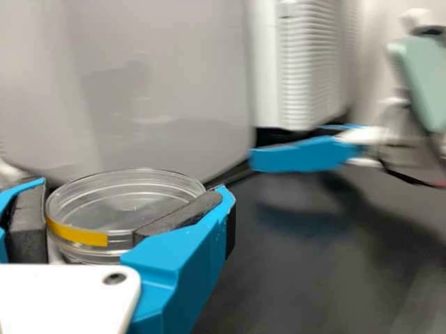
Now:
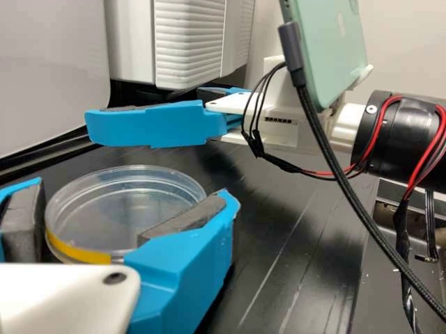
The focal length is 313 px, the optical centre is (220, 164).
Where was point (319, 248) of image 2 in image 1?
[440, 241]
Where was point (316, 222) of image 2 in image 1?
[435, 224]
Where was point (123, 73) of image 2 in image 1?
[259, 122]
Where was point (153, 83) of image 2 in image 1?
[279, 127]
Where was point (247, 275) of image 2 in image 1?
[384, 253]
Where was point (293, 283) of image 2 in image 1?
[420, 259]
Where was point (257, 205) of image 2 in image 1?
[384, 213]
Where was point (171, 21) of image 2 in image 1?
[297, 81]
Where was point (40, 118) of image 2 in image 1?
[214, 157]
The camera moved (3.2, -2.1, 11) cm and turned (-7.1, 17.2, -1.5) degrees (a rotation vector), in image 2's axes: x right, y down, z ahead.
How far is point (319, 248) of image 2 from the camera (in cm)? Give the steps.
Match in image 1: (440, 241)
Lens distortion: small
Without the rotation = (440, 241) rotated by (7.1, -17.2, 1.5) degrees = (317, 197)
Disparity in y = 197 - 248 = -51 px
Pixels from centre = 197 - 164 = 33 px
Depth = (focal length × move down - pixels from centre × move ahead) / disparity = (313 × (-2.1) - 33 × 11) / (-51) = (-657.3 - 363) / (-51) = -1020.3 / (-51) = 20.0 cm
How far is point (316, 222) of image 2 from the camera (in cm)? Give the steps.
Match in image 1: (435, 224)
Lens distortion: small
Without the rotation = (435, 224) rotated by (7.1, -17.2, 1.5) degrees = (314, 183)
Disparity in y = 183 - 222 = -39 px
Pixels from centre = 183 - 164 = 19 px
Depth = (focal length × move down - pixels from centre × move ahead) / disparity = (313 × (-2.1) - 19 × 11) / (-39) = (-657.3 - 209) / (-39) = -866.3 / (-39) = 22.2 cm
